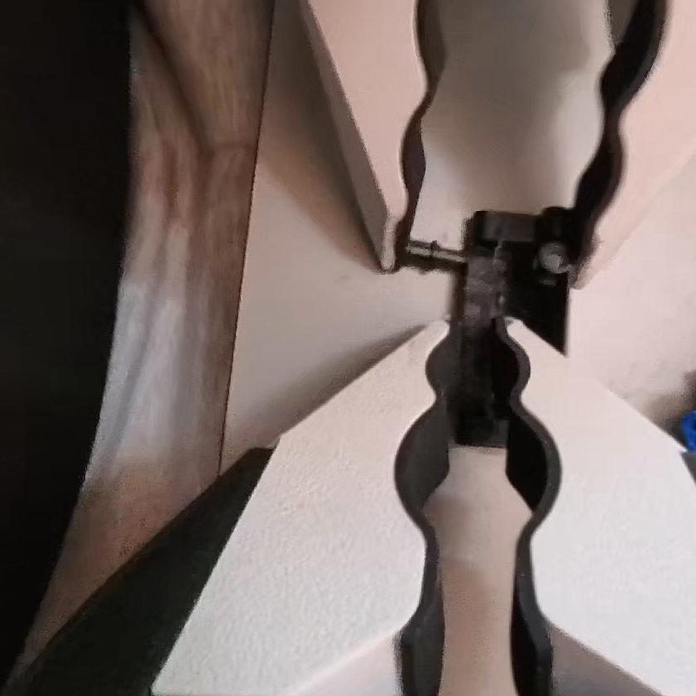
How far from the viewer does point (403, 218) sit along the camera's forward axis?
141 millimetres

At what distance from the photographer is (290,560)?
3.11 inches

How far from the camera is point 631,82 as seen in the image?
111mm

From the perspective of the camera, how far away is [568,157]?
16.6 centimetres

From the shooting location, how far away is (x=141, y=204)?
6.67 inches

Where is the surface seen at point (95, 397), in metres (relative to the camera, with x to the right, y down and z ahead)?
(-0.053, 0.011, 0.160)

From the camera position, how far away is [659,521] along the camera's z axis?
2.97 inches

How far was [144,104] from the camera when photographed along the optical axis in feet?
0.623

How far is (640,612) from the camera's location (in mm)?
65

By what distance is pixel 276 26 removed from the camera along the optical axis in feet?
0.538
